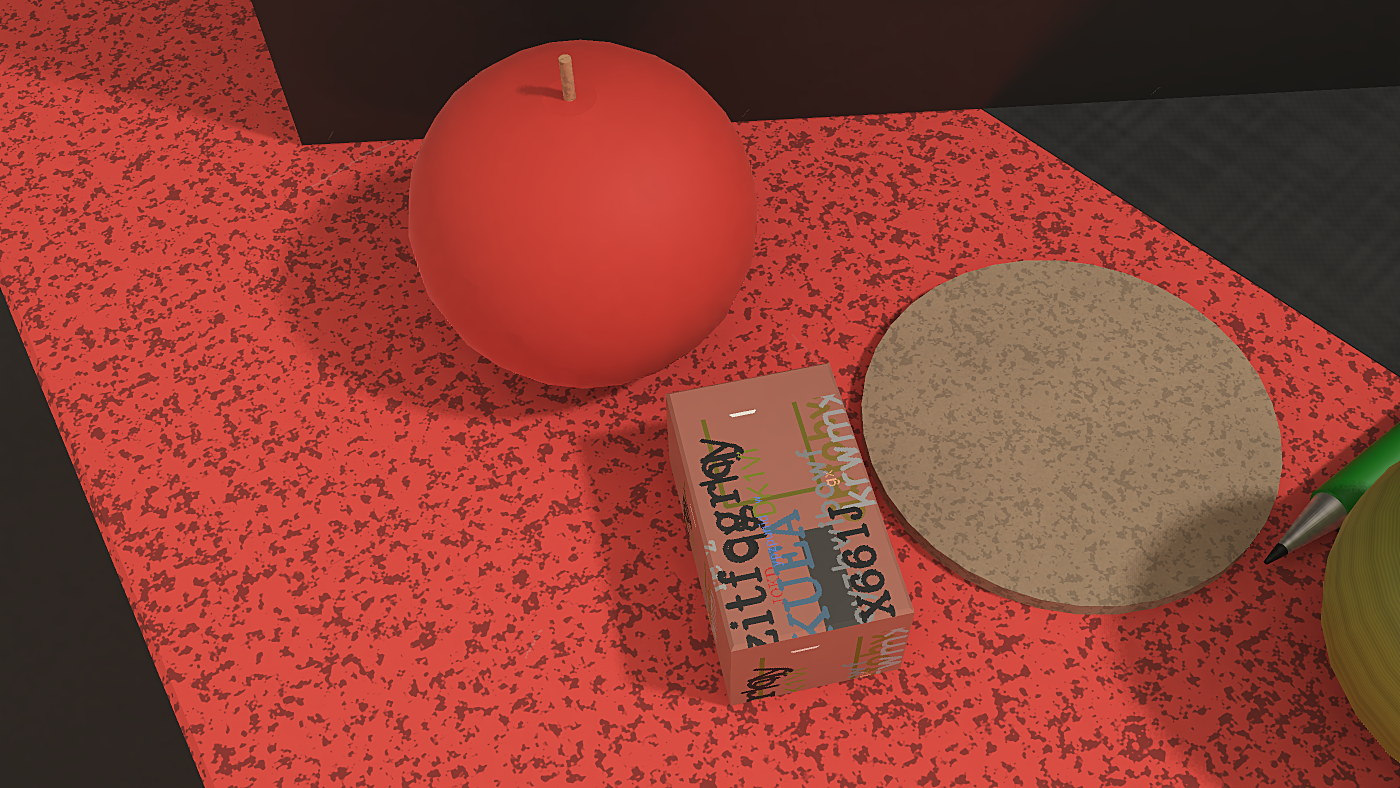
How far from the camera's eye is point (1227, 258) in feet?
1.135

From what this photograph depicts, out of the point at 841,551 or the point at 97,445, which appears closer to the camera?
the point at 841,551

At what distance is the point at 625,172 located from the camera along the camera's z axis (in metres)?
0.275

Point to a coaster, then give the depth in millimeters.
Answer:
(1070, 437), 312 millimeters

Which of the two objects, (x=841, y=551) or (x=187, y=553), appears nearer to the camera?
(x=841, y=551)

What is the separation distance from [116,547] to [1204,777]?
0.234 m

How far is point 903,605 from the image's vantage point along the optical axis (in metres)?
0.263

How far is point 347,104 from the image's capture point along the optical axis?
0.363 meters

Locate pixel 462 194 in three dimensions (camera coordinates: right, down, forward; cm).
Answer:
(-4.8, -4.0, 27.9)

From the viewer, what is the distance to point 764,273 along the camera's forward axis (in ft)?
1.136

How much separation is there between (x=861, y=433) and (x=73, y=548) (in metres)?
0.883

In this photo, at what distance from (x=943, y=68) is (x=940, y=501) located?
0.126 metres

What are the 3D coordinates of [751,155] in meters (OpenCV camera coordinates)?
(0.014, -0.064, 0.369)

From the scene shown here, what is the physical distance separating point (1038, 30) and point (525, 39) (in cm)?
13.1

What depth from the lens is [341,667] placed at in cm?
28.8

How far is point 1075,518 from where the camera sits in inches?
11.83

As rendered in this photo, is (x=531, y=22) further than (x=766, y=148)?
No

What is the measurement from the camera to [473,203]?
10.93 inches
